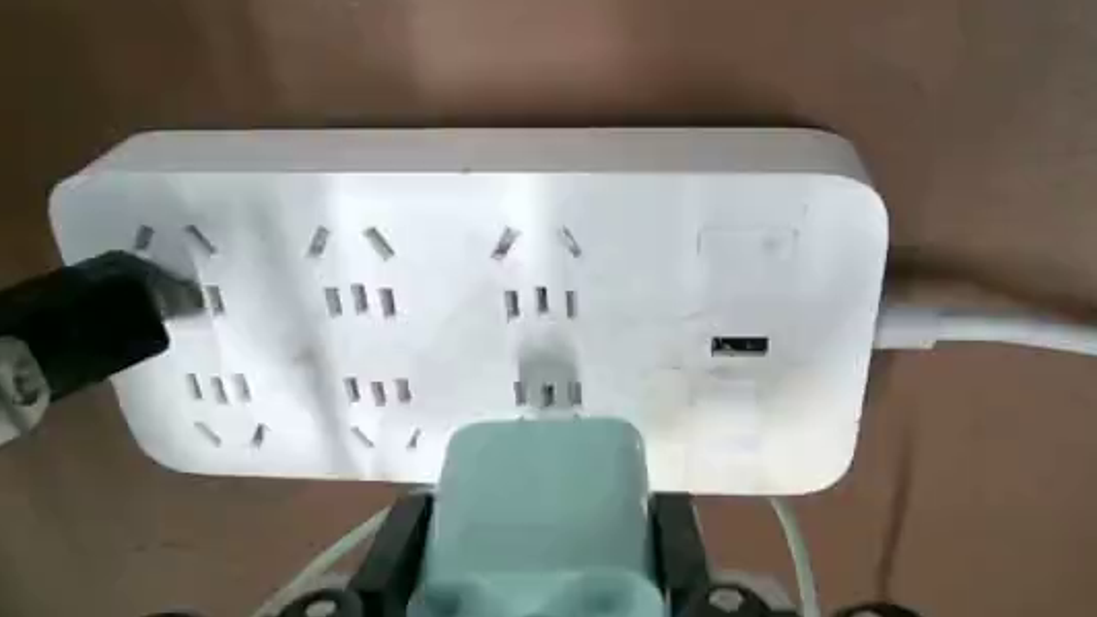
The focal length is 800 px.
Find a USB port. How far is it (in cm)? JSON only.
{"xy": [724, 345], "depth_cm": 17.8}
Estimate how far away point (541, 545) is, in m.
0.130
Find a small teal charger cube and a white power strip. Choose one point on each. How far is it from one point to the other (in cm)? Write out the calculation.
Small teal charger cube: pixel (541, 539), depth: about 13.2 cm
White power strip: pixel (409, 287), depth: about 17.6 cm
Gap across the image: about 5.1 cm
Depth gap = 17.6 - 13.2 = 4.4 cm
Total distance = sqrt(gap across the image^2 + depth gap^2) = sqrt(5.1^2 + 4.4^2) = 6.7 cm
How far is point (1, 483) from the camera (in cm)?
25.3
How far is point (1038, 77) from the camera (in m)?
0.175
